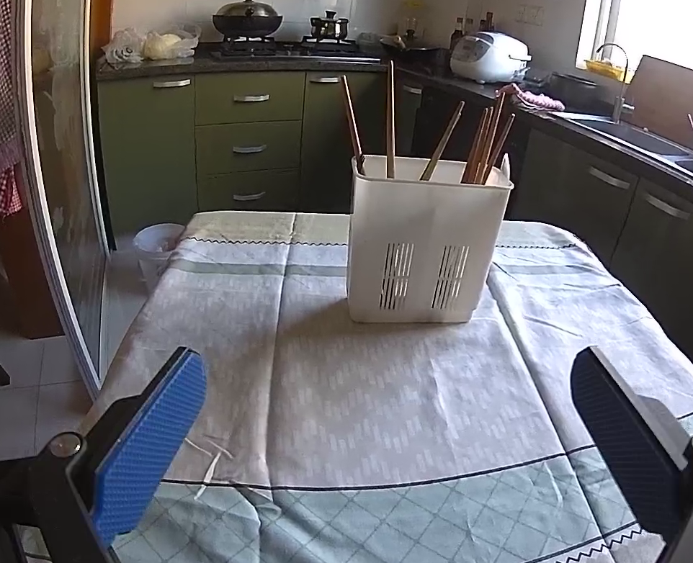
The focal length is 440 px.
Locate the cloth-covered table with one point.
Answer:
(391,449)

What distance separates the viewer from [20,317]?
3.993ft

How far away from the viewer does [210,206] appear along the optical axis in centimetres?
186.3

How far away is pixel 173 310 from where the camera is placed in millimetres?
435

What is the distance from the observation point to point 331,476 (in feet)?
0.98

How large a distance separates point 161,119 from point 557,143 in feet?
4.67

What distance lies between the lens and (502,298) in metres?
0.49

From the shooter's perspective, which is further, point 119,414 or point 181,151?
point 181,151

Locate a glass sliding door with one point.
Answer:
(67, 117)

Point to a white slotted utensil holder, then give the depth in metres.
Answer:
(428, 248), 0.397 metres

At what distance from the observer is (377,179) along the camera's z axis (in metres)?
0.36

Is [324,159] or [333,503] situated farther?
[324,159]

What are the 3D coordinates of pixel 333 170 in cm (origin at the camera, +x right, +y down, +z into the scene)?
(-6.5, -50.8, 199.3)

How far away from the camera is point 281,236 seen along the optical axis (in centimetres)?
58.1

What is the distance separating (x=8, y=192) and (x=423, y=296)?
1.19m

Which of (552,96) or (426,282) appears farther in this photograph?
(552,96)

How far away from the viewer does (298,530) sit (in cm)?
26.0

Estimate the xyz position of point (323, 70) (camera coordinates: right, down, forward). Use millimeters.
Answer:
(-108, -873, 1697)

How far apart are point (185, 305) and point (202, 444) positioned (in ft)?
0.58

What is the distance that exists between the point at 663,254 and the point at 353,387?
88.1cm
